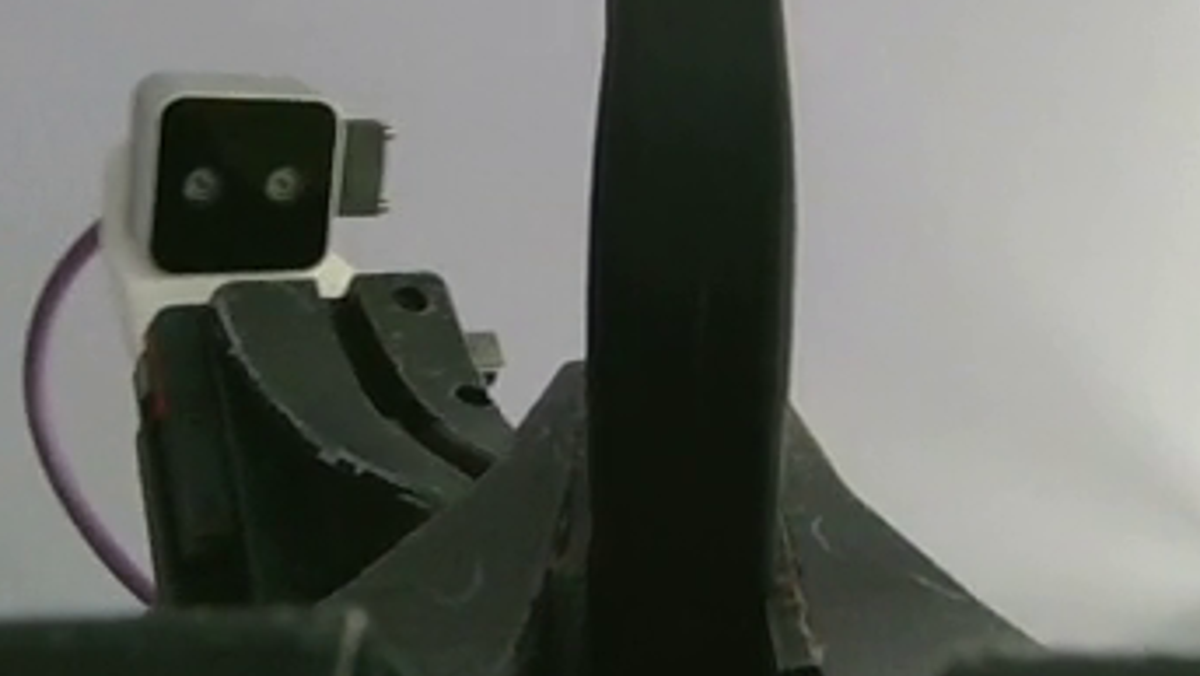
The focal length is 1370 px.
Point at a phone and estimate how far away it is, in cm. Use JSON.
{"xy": [687, 169], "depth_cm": 8.4}
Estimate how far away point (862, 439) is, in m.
0.861
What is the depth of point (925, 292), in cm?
84.8
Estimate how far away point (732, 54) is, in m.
0.089
